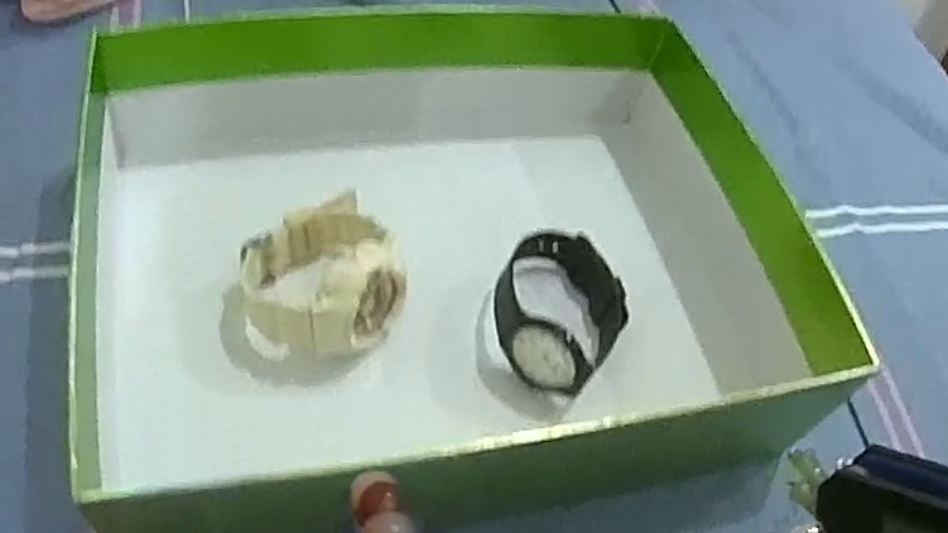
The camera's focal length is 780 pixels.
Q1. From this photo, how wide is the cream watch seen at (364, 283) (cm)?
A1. 6.2 cm

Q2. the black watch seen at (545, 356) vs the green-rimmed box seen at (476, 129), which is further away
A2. the green-rimmed box

